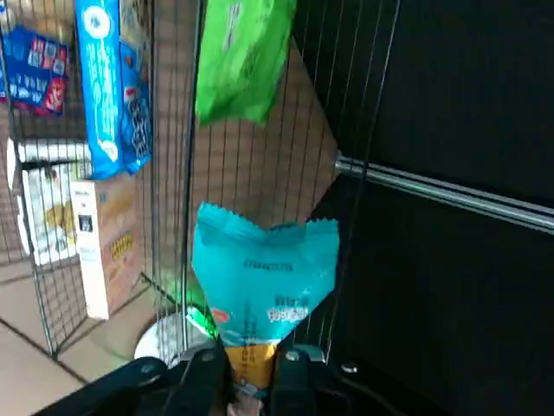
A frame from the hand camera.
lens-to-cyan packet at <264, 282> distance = 5.1 inches
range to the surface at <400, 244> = 32.1 inches
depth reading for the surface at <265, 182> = 31.6 inches
